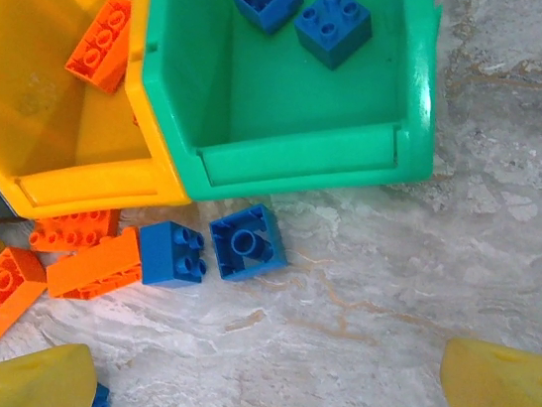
Operator: If you packed items into a bag while scanning the picture left to right, would the blue brick at (334, 27) go in after the orange-red studded plastic brick at (74, 232)?
[A] no
[B] yes
Robot: B
Operator: Along the image's horizontal, which way should someone push the orange-red studded plastic brick at (74, 232) to move it toward the blue brick at (334, 27), right or left?
[A] left
[B] right
Robot: B
Operator: Suppose the wrist-camera picture is spun 180 degrees. Of the blue brick at (334, 27) or the orange-red studded plastic brick at (74, 232), which ends up closer to the image's top?
[A] the blue brick
[B] the orange-red studded plastic brick
Robot: B
